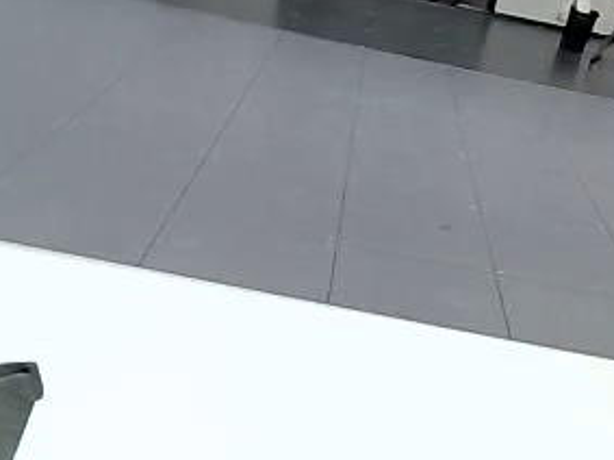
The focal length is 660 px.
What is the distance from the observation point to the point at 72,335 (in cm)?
33.2

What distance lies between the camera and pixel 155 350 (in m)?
0.330

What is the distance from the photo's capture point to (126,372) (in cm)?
31.4

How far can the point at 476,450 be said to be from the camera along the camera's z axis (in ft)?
0.972

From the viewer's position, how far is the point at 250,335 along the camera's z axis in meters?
0.351

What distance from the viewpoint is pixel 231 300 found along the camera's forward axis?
0.375 meters
